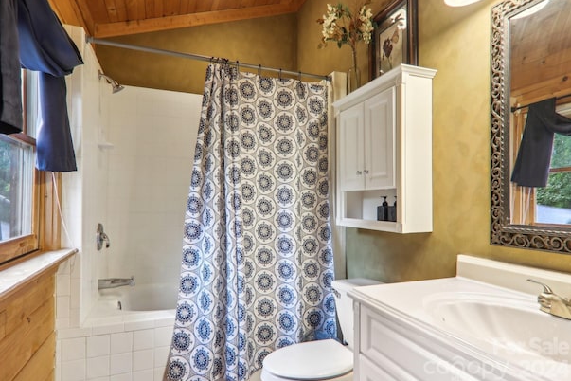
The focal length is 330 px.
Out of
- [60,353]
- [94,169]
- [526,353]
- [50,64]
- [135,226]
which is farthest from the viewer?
[135,226]

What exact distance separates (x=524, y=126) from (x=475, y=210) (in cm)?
36

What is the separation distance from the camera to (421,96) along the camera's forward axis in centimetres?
153

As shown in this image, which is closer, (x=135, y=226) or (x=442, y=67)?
(x=442, y=67)

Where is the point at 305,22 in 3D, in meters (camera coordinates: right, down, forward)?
(0.19, -1.57, 3.11)

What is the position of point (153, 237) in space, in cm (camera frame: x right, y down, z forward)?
(-111, 40, 282)

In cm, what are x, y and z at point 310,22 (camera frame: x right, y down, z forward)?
(22, -152, 301)

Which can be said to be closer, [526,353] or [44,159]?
[526,353]

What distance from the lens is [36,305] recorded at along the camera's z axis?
1.40 meters

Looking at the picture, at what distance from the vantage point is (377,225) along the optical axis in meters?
1.69

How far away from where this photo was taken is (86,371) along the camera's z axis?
5.65 feet

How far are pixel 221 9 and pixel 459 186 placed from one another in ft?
8.53

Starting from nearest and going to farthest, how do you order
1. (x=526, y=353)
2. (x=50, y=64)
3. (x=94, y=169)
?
(x=526, y=353)
(x=50, y=64)
(x=94, y=169)

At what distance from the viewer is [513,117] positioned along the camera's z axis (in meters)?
1.19

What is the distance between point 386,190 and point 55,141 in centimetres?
162

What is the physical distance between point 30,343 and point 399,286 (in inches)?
57.6

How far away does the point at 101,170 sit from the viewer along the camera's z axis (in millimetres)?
2379

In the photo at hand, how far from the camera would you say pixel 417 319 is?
2.86 feet

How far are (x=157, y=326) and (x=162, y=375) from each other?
286 mm

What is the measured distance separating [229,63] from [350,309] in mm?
1577

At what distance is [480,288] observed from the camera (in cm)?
118

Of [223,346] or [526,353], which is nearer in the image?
[526,353]

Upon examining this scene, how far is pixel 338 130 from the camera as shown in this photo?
2.05 meters
